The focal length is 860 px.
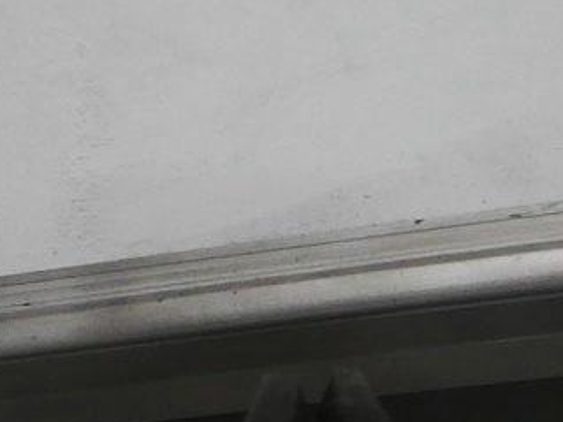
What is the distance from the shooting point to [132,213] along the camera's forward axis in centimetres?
21.9

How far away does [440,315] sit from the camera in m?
0.20

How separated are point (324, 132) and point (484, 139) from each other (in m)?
0.04

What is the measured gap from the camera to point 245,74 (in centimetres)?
21.7

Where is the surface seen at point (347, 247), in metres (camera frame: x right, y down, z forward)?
(0.016, 0.009, 0.208)

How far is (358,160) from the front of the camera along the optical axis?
0.21 meters

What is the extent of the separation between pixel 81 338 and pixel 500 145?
11.1cm

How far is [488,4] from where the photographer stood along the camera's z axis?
20.9 cm

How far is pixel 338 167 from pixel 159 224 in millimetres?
47

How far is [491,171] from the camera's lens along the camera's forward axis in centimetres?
20.6

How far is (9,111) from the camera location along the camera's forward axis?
0.23 metres

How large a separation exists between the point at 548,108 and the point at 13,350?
0.14 metres

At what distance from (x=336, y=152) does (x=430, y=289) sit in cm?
4.0

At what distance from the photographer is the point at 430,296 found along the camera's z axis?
20.2 cm

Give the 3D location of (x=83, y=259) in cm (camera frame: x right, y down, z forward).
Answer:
(-4.9, 1.2, 22.0)

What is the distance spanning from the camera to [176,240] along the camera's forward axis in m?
0.22

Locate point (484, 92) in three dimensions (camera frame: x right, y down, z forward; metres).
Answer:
(0.049, -0.029, 0.208)

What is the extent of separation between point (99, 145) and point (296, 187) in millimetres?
51
